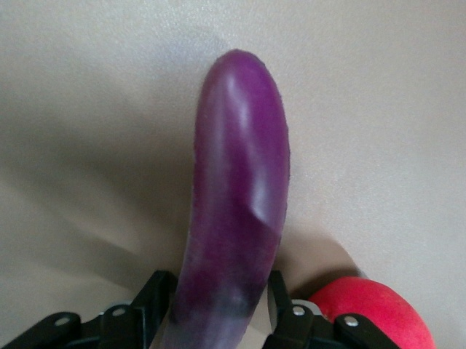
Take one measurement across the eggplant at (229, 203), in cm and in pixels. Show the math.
True size ≈ 3.7 cm
Endpoints: (192, 198), (284, 212)
Apparent size = sqrt((284 - 192)^2 + (212 - 198)^2) = 93 px
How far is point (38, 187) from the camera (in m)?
0.121
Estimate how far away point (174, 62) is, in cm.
11.5
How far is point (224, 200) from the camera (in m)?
0.102
